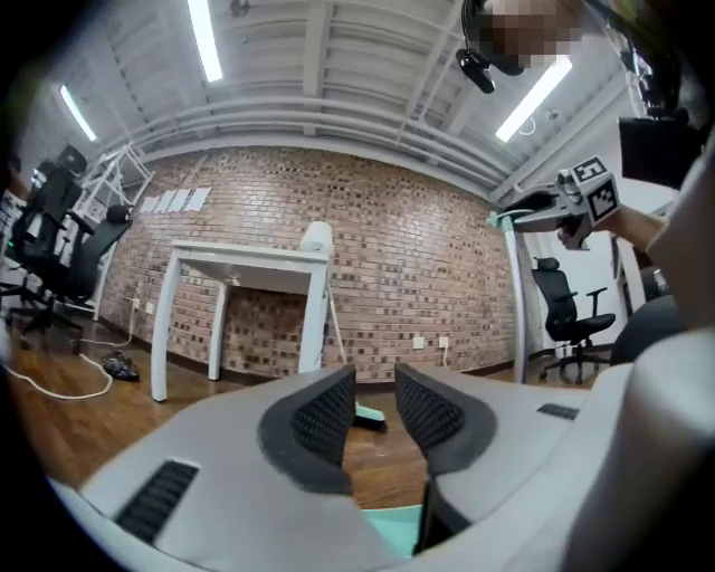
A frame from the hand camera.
[request] From this vantage point, how far off is the point at <351, 240>? Write numbers in words.
[reply] One hundred thirty-seven centimetres.
[request] From this vantage point, how far off is the point at <460, 137>? Write numbers in words.
[reply] One hundred seventy-one centimetres.
[request] From this vantage point, how far off is the point at <499, 247>? Write numbers in words.
[reply] One hundred eighty-five centimetres.
[request] From this vantage point, how far off is the point at <284, 163>? Write numbers in words.
[reply] One hundred forty-four centimetres.
[request] From this vantage point, how far off is the point at <293, 342>? Write numbers in words.
[reply] One hundred six centimetres.
[request] From this vantage point, how far off is the point at <428, 279>? Write numbers in words.
[reply] One hundred forty-four centimetres.
[request] how far is it the point at <460, 137> to the point at <499, 247>
Write numbers in words.
[reply] One hundred sixty centimetres.
[request] At what distance from the camera does the point at <341, 336> appear? Write numbers in words.
[reply] One hundred fifteen centimetres.
